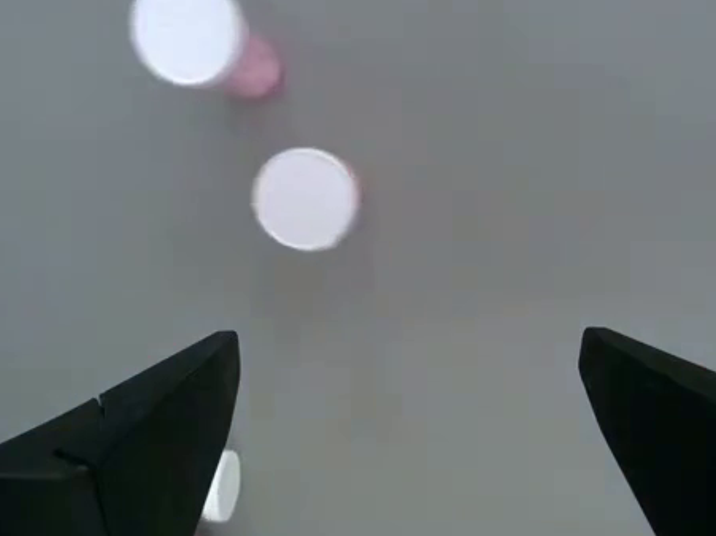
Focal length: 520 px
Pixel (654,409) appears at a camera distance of 0.08 m.
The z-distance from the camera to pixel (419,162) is 0.19 m.
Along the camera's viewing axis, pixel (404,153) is 0.19 m out.
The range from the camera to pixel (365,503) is 0.22 m.
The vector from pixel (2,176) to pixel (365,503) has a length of 0.20 m.
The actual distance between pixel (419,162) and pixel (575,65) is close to 0.06 m.
